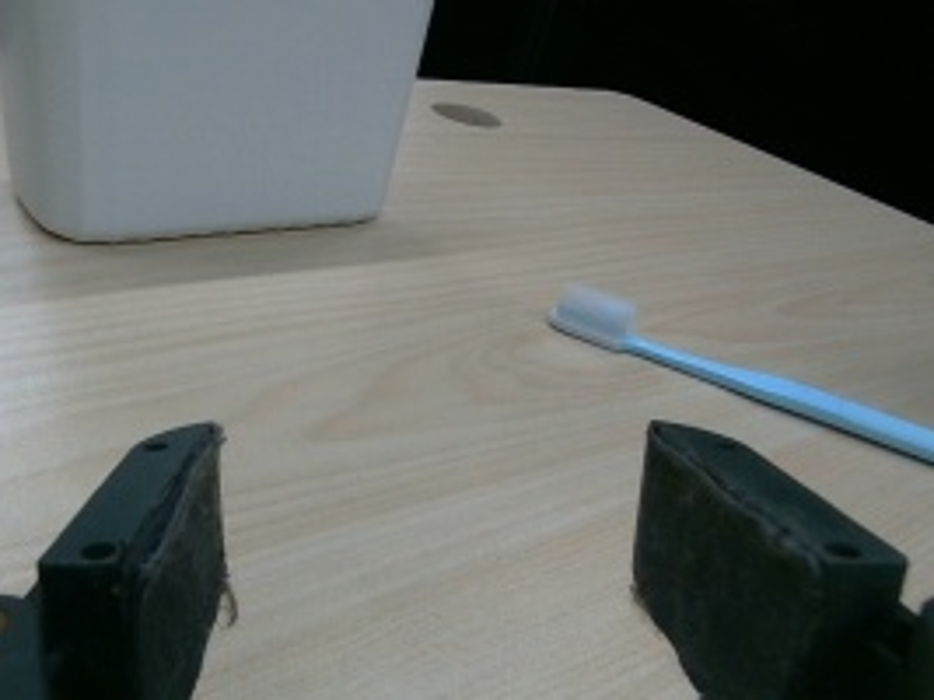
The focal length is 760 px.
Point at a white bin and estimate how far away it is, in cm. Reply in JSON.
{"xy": [208, 113], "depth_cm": 25.0}
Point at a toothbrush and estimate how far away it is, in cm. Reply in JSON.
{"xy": [589, 313], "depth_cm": 27.5}
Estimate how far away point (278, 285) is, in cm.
26.3
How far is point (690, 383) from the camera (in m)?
0.268
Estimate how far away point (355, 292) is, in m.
0.272
